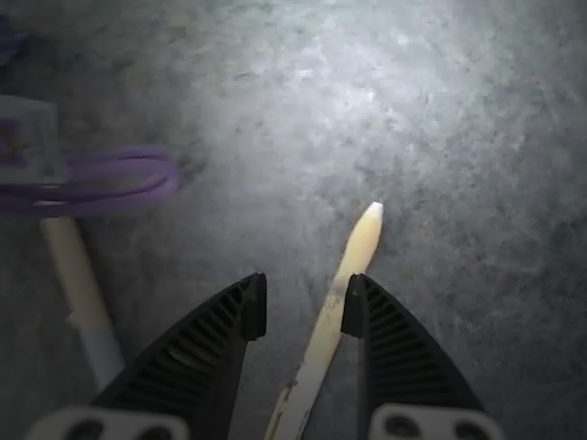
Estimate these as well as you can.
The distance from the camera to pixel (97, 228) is 8.0 in.
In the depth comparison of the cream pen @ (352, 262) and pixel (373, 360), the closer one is pixel (373, 360).
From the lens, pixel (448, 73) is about 6.8 in away.
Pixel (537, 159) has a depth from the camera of 6.4 in.
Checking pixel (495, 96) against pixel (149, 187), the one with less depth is pixel (495, 96).
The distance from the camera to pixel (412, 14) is 7.0 in.
